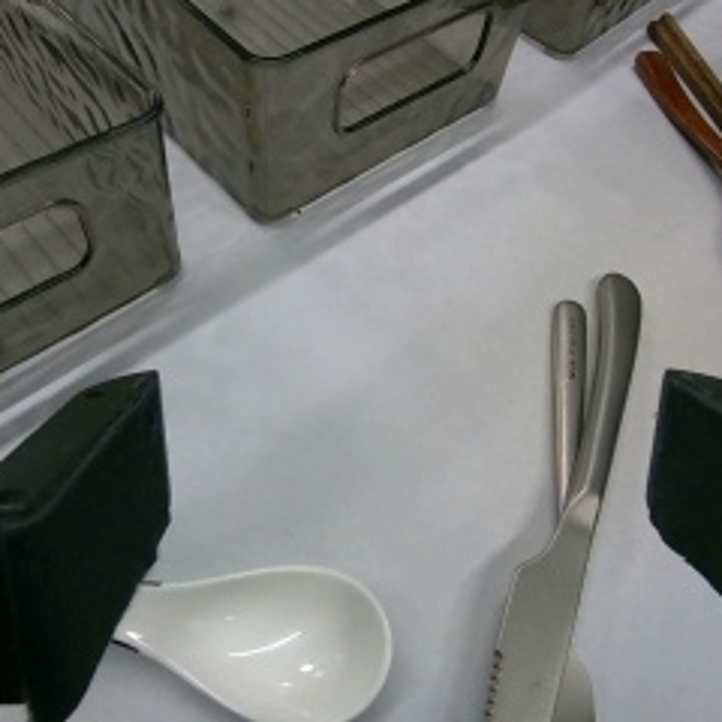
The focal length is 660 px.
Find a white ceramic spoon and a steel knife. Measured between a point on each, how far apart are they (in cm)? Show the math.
White ceramic spoon: at (278, 639), depth: about 19.0 cm
Steel knife: at (561, 555), depth: about 19.9 cm
Gap in the image plane: about 8.8 cm
Depth gap = 19.9 - 19.0 = 0.9 cm
Straight-line distance = sqrt(gap in the image plane^2 + depth gap^2) = sqrt(8.8^2 + 0.9^2) = 8.8 cm
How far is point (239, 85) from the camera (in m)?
0.218
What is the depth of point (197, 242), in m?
0.262
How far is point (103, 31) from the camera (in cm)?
28.0
